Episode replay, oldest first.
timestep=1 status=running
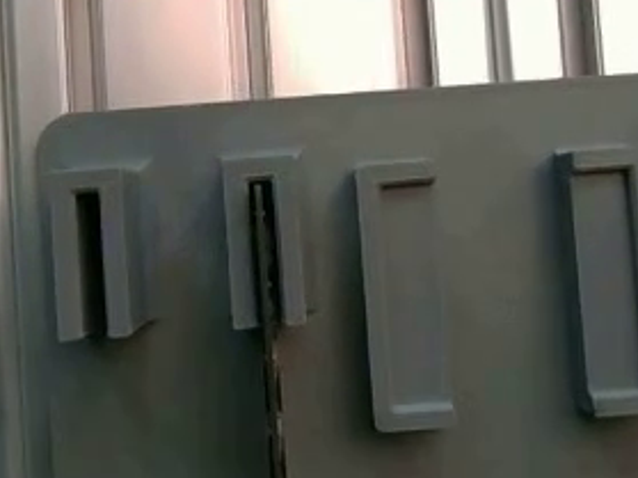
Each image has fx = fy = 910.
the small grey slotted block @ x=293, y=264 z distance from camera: 8 inches
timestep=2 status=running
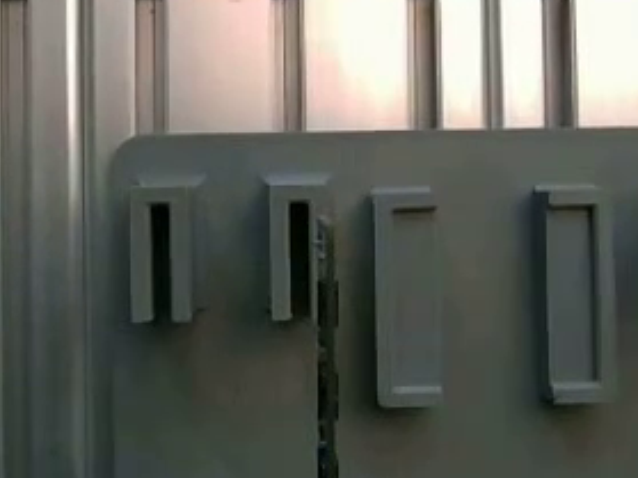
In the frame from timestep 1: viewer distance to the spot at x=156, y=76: 8 inches
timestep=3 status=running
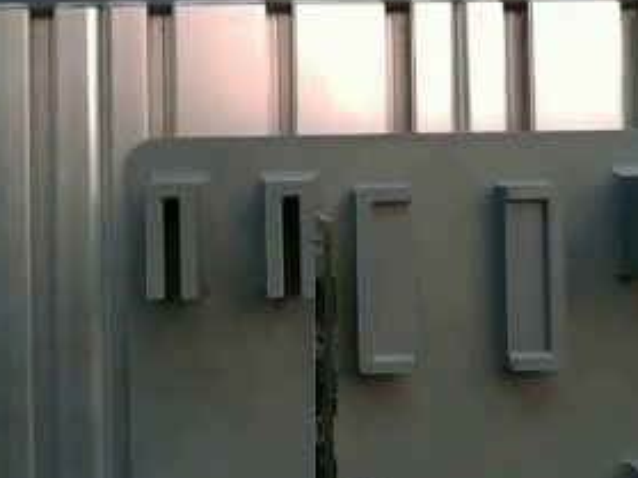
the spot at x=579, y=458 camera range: 12 inches
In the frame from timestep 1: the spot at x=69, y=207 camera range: 8 inches
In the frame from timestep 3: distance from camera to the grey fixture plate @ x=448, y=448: 12 inches
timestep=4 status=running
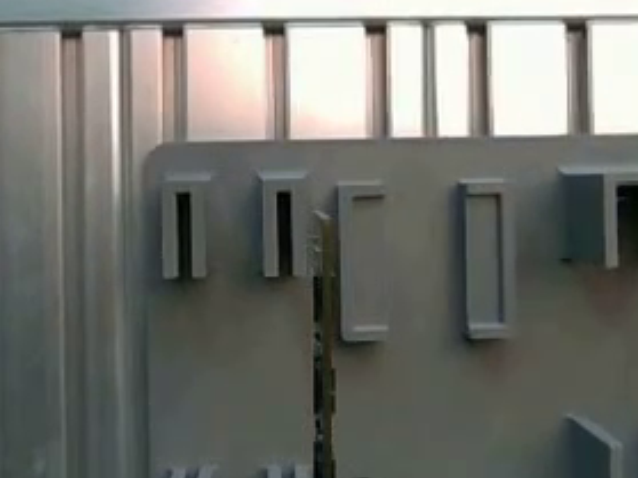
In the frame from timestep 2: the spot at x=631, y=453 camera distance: 11 inches
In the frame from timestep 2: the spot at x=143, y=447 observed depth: 10 inches
